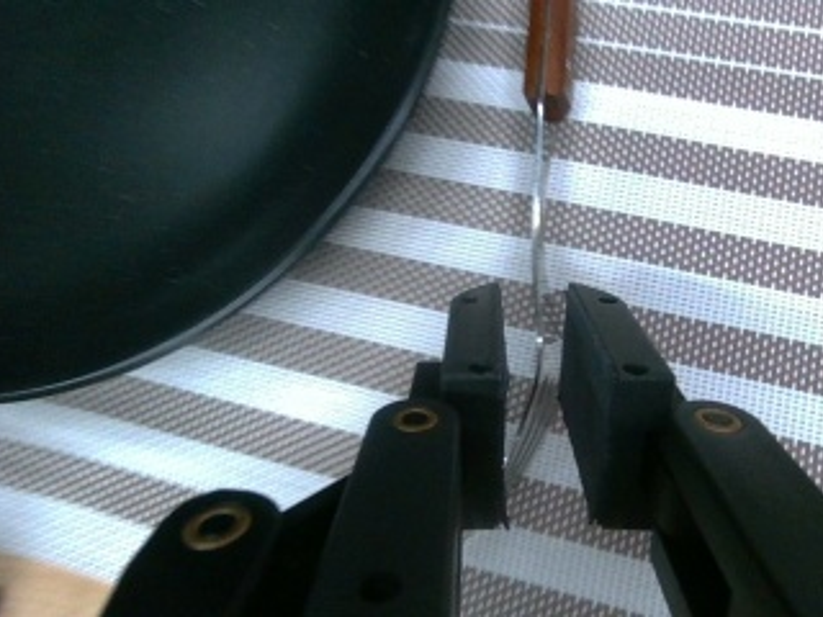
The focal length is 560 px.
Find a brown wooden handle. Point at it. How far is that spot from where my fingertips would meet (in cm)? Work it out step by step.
Where the fingertips would meet: pixel (521, 340), depth ≈ 11.2 cm
Brown wooden handle: pixel (556, 32), depth ≈ 14.0 cm
Forward = object depth - fingertip depth = 14.0 - 11.2 = 2.8 cm
Right of the fingertips ≈ 1.1 cm
Down from the fingertips ≈ -7.6 cm
Distance = √(forward² + right² + down²) = √(2.8² + 1.1² + (-7.6)²) = 8.2 cm
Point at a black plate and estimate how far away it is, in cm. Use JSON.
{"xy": [165, 132], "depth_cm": 14.7}
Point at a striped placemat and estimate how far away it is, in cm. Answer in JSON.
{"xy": [757, 170], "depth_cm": 13.9}
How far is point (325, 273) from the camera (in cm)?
14.5
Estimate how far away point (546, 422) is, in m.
0.133
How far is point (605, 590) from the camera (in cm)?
12.6
